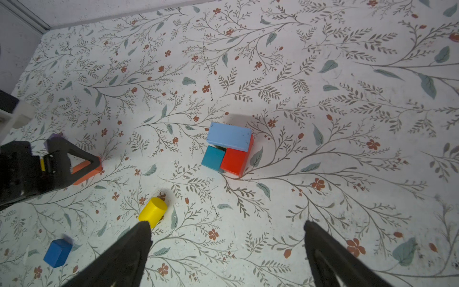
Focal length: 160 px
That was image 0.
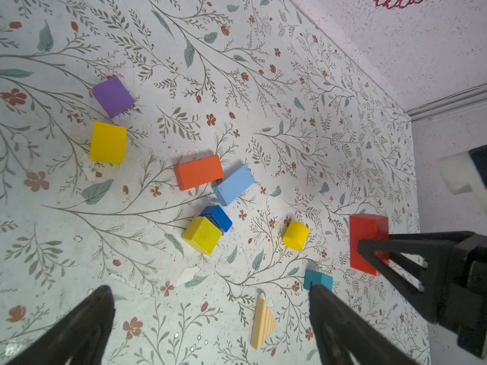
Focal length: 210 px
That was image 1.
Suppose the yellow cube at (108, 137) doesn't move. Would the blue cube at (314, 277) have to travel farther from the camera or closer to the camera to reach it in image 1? closer
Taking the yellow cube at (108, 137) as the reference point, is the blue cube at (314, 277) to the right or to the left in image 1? right
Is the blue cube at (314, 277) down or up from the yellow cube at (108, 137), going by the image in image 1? down
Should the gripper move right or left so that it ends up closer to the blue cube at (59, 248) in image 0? left
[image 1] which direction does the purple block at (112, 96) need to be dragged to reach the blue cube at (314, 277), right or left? right
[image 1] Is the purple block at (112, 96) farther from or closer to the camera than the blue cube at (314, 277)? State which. closer
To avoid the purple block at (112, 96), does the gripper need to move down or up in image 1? down
